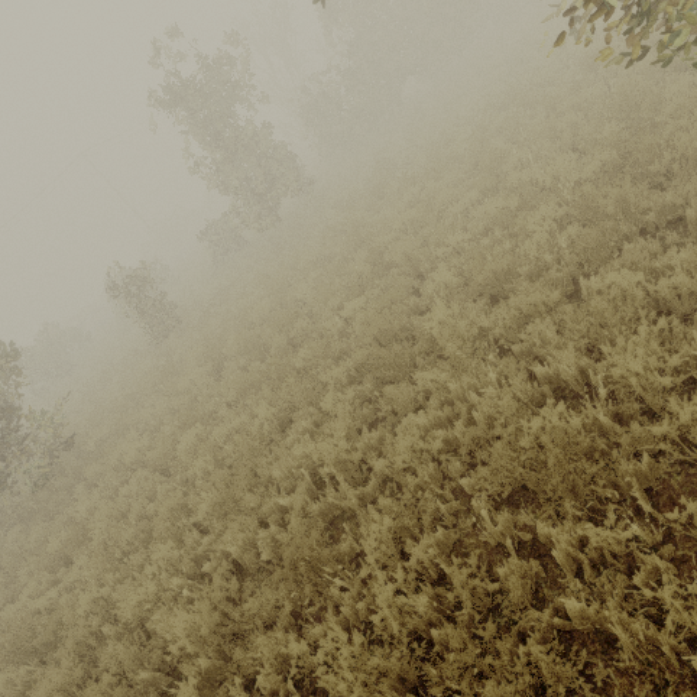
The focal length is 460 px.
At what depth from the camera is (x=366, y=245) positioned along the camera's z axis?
35.0ft

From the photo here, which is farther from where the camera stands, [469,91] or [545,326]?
[469,91]

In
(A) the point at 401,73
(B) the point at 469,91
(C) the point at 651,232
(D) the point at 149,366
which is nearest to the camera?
(C) the point at 651,232

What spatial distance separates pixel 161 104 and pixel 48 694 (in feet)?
50.0

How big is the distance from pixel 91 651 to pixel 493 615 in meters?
5.22

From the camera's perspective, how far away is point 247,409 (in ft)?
26.7

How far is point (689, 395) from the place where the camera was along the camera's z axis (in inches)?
159

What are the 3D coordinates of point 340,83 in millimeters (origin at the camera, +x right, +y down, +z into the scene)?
(-417, -12262, 21647)

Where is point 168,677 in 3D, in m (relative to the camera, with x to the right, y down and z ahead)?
(-1.96, 3.57, 4.87)

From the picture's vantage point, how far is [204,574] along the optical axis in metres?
5.94

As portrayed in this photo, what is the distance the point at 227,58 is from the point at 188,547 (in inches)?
664

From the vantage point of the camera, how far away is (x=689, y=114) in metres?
6.97

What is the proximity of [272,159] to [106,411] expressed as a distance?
10377mm

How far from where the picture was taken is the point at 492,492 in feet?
13.8

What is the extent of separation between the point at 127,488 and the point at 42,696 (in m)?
3.77

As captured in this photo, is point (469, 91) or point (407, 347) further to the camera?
point (469, 91)

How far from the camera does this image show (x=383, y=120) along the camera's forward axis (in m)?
24.7

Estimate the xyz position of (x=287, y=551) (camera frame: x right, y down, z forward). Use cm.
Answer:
(-60, 196, 440)

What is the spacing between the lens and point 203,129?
51.1ft

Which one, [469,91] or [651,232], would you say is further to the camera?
[469,91]

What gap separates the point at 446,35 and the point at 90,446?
2260 cm

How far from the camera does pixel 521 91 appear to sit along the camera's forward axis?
39.4 feet

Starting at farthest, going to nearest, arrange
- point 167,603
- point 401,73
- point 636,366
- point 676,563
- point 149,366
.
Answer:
point 401,73, point 149,366, point 167,603, point 636,366, point 676,563
